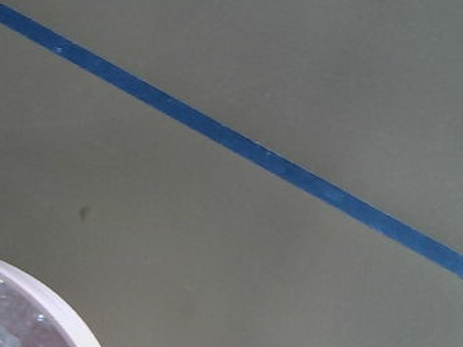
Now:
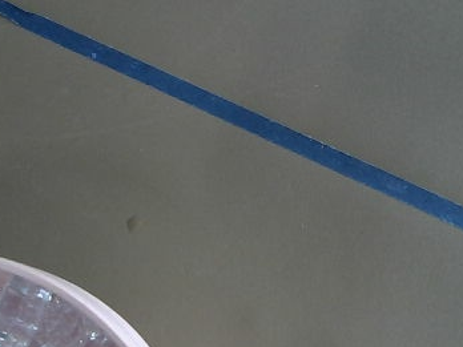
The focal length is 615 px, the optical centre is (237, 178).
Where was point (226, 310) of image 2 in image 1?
[169, 299]
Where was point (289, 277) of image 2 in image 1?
[229, 272]
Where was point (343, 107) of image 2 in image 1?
[290, 117]
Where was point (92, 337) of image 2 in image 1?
[39, 318]
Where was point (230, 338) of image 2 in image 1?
[171, 325]
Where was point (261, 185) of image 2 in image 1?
[208, 185]
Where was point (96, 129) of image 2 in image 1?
[55, 121]
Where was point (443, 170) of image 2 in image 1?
[376, 183]
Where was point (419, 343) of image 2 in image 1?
[343, 339]
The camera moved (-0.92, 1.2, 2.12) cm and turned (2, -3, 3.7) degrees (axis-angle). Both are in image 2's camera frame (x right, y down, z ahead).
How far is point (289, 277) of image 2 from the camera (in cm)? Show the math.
Same point in image 1: (229, 272)
Lens distortion: small
Corrected for the turn = (229, 272) rotated by (-2, 3, -3.7) degrees = (268, 293)
Shift in x = 268 - 289 = -21 px
Pixels from centre = 268 - 237 = 31 px
Depth = (focal length · move right - pixels from centre · move ahead) / shift = (615 · (-0.92) - 31 · 2.12) / (-21) = (-565.8 - 65.72) / (-21) = -631.52 / (-21) = 30.1 cm
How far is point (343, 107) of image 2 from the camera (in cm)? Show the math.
Same point in image 1: (290, 117)
Lens distortion: small
Corrected for the turn = (290, 117) rotated by (-2, 3, -3.7) degrees = (319, 134)
Shift in y = 134 - 107 = 27 px
Pixels from centre = 134 - 178 = -44 px
Depth = (focal length · move down - pixels from centre · move ahead) / shift = (615 · 1.2 - (-44) · 2.12) / 27 = (738 - (-93.28)) / 27 = 831.28 / 27 = 30.8 cm
